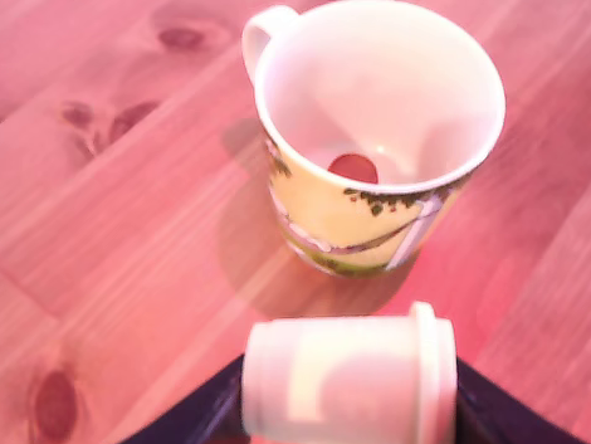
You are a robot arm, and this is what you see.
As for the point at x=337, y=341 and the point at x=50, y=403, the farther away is the point at x=50, y=403.
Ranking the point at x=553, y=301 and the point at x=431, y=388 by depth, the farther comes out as the point at x=553, y=301.
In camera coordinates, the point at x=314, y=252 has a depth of 22.6 centimetres.
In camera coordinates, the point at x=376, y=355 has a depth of 11.3 centimetres.
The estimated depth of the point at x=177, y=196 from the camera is 25.7 centimetres.
